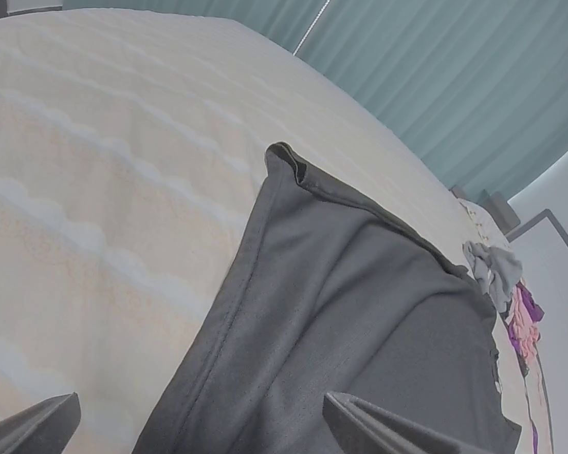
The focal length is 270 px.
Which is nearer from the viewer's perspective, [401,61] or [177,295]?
[177,295]

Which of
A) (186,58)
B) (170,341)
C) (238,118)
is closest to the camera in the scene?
(170,341)

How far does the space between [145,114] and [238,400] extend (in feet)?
0.805

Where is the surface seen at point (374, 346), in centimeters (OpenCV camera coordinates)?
(7.8, 9.3, 20.8)

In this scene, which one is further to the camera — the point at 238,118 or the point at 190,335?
the point at 238,118

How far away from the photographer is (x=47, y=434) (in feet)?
0.139

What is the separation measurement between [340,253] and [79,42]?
41.1 centimetres

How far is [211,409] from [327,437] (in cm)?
7.9

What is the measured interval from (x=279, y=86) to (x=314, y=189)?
0.381m

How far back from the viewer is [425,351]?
0.861 ft

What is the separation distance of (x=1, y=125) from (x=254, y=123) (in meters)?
0.280

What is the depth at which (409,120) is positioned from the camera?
1585mm

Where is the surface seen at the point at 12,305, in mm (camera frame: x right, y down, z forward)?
(-122, 33, 76)

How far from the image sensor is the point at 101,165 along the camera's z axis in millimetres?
154

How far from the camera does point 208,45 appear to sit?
524mm

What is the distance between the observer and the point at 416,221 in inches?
21.31

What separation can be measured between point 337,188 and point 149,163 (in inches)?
8.76

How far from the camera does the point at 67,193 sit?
126mm

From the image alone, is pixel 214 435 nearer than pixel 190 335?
Yes

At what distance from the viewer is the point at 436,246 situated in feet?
1.769

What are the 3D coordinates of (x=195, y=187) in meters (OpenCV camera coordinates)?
(-0.067, -0.032, 0.200)

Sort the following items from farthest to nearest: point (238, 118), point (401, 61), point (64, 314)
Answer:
1. point (401, 61)
2. point (238, 118)
3. point (64, 314)

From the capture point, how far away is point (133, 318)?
0.371 feet
